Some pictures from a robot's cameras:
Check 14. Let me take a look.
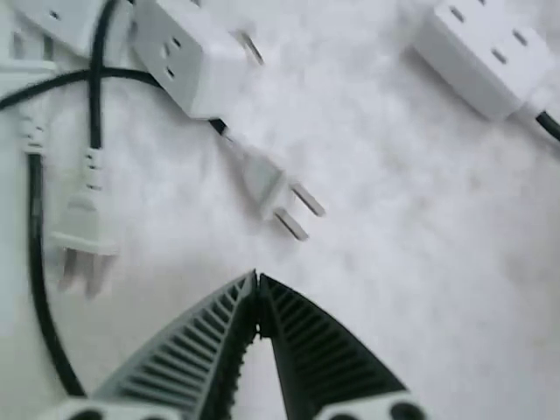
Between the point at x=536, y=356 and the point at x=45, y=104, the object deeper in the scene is the point at x=45, y=104.
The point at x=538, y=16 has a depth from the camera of 16 centimeters.
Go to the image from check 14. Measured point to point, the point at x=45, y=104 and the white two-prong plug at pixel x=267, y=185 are 10 centimeters apart.
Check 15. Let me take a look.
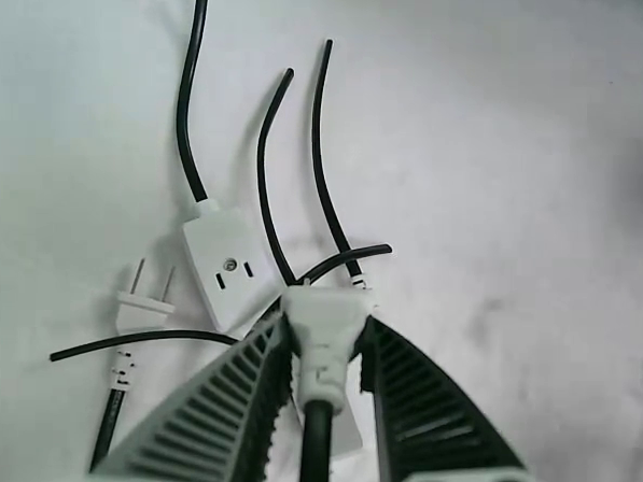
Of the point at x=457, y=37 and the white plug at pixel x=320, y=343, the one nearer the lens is the white plug at pixel x=320, y=343.
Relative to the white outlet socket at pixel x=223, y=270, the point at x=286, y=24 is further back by 5 centimeters.
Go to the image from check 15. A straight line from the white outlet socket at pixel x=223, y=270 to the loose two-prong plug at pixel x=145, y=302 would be 3 centimeters long.
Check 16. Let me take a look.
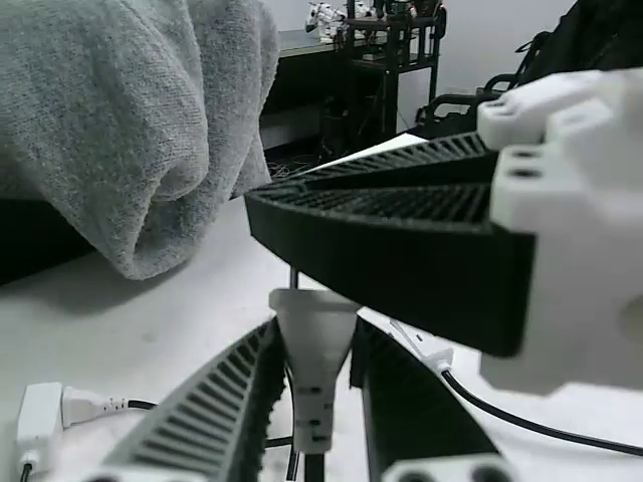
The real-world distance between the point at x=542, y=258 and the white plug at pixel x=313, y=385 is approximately 8 centimeters.
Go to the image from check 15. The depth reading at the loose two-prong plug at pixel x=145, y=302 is 20 centimeters.
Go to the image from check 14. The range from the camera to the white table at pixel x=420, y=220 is 15 centimeters.
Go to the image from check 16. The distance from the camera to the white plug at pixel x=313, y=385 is 12 centimeters.
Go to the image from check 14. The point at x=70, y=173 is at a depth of 16 centimeters.
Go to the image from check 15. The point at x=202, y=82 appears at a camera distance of 24 centimeters.
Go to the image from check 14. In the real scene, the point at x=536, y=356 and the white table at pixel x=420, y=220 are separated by 6 centimeters, point to point.
